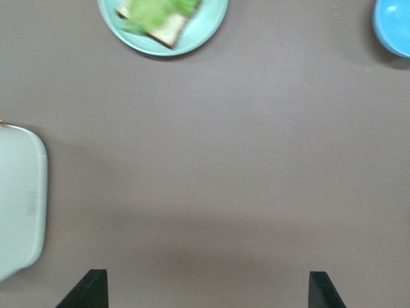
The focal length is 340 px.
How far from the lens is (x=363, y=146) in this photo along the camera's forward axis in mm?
543

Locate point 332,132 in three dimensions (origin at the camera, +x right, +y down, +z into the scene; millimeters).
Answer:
(208, -36, 545)

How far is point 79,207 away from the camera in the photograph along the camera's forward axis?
0.589 meters

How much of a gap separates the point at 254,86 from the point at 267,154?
0.112m

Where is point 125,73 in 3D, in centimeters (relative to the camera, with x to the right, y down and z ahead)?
(-12.8, -13.1, 56.6)

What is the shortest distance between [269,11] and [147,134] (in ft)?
0.919

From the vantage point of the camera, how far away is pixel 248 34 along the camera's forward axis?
54.5cm

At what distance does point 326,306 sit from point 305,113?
461 mm

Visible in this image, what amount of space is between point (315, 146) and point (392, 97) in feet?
0.486

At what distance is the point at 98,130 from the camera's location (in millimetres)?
577

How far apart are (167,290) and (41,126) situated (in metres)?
0.344

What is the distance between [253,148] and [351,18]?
263mm

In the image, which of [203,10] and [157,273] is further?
[157,273]

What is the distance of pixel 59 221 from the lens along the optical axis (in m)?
0.594

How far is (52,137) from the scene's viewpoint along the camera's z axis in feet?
1.919

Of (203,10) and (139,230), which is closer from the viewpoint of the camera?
(203,10)

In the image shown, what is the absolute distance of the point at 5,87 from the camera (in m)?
0.586

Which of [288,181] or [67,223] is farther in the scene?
[67,223]

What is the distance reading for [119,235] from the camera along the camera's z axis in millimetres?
586

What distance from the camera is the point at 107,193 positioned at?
0.583 meters

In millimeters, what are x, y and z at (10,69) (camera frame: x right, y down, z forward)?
(-320, -140, 583)
